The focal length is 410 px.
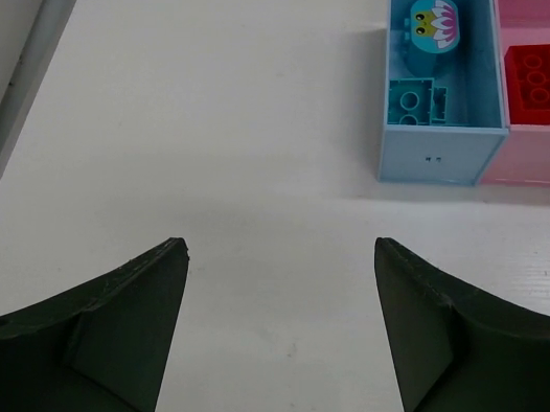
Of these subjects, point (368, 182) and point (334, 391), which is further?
point (368, 182)

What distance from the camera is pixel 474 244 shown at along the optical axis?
28.6 centimetres

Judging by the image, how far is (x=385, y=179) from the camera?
1.028 feet

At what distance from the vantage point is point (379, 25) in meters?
0.38

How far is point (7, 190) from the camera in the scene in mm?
371

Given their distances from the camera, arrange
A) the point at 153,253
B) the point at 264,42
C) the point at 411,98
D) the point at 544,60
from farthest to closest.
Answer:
1. the point at 264,42
2. the point at 544,60
3. the point at 411,98
4. the point at 153,253

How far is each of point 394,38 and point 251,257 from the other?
0.771 feet

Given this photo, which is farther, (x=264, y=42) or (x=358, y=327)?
(x=264, y=42)

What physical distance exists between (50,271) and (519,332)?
0.35 m

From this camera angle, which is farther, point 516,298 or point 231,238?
point 231,238

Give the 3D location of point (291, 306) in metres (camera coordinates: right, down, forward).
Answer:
(0.012, 0.071, 0.291)

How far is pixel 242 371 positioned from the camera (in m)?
0.28

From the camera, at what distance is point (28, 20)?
1.752ft

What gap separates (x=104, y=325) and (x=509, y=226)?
0.938 feet

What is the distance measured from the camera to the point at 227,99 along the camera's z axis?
1.226 feet

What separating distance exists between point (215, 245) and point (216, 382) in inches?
3.85

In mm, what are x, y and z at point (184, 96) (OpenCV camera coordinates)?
(-84, -102, 383)

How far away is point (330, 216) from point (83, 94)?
0.27m

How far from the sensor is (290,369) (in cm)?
27.4

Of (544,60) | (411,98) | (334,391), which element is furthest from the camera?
(544,60)

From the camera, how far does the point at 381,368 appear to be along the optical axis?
0.869ft

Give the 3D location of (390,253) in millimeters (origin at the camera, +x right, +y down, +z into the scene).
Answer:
(35, 14, 123)

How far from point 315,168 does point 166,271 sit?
0.22 meters
